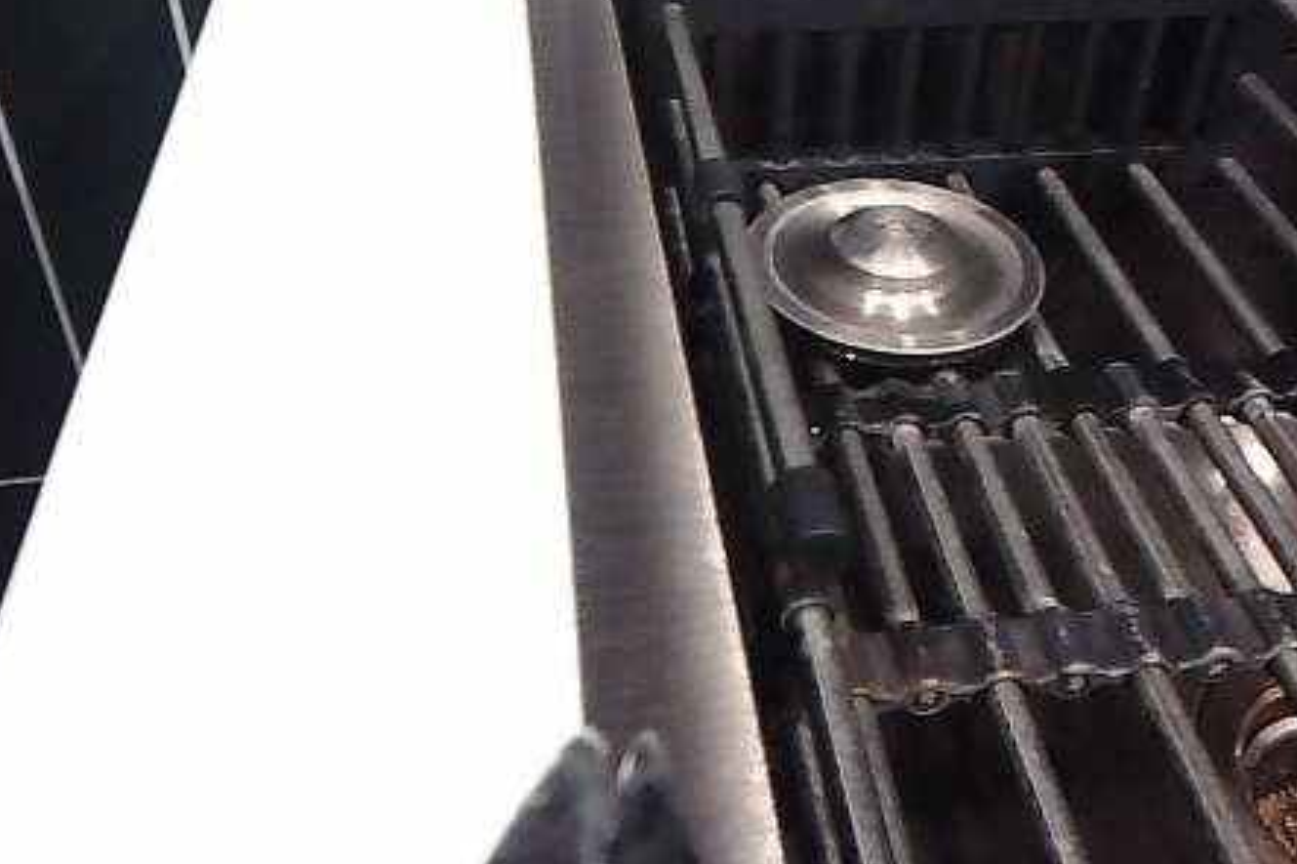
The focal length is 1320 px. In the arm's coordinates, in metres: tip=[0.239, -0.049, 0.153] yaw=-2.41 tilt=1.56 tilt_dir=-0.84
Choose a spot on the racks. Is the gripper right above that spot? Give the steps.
Racks: pixel (1160, 552)
Spot straight below the gripper: below the picture
Offset right in the picture ≈ 0.103 m
Offset up in the picture ≈ 0.170 m
Picture right, in the arm's axes = (cos(yaw), sin(yaw)) = (cos(-2.41), sin(-2.41)) = (-0.744, -0.668)
Picture up, in the arm's axes = (-sin(yaw), cos(yaw)) = (0.668, -0.744)
Move = offset right · picture right + offset up · picture up = 0.103 · (-0.744, -0.668) + 0.170 · (0.668, -0.744) = (0.037, -0.195) m
Target = tip + move = (0.239, -0.049) + (0.037, -0.195) = (0.276, -0.244) m
Distance to move = √(0.037² + (-0.195)²) = 0.198 m
Lined up (within 0.02 m)? 0.198 ≥ 0.02, so no
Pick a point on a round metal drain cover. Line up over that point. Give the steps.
Round metal drain cover: pixel (897, 270)
Spot straight below the gripper: below the picture
Offset right in the picture ≈ 0.049 m
Offset up in the picture ≈ 0.255 m
Picture right, in the arm's axes = (cos(yaw), sin(yaw)) = (cos(-2.41), sin(-2.41)) = (-0.744, -0.668)
Picture up, in the arm's axes = (-sin(yaw), cos(yaw)) = (0.668, -0.744)
Move = offset right · picture right + offset up · picture up = 0.049 · (-0.744, -0.668) + 0.255 · (0.668, -0.744) = (0.134, -0.222) m
Target = tip + move = (0.239, -0.049) + (0.134, -0.222) = (0.373, -0.271) m
Distance to move = √(0.134² + (-0.222)²) = 0.259 m
Lined up before the move (within 0.02 m)? 0.259 ≥ 0.02, so no
